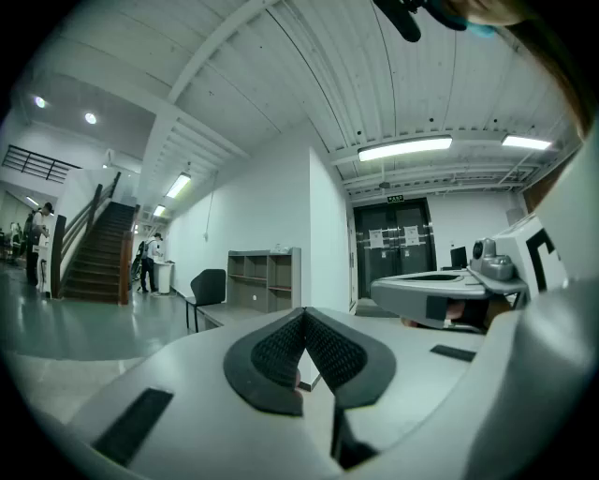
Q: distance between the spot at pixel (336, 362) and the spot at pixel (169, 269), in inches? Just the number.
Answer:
177.2
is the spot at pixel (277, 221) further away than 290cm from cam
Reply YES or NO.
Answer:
NO
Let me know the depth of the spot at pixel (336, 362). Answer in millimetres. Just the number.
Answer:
62
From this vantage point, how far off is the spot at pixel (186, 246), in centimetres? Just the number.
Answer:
258.9
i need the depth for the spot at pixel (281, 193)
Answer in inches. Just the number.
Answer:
54.2
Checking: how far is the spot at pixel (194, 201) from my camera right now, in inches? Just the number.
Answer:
107.3
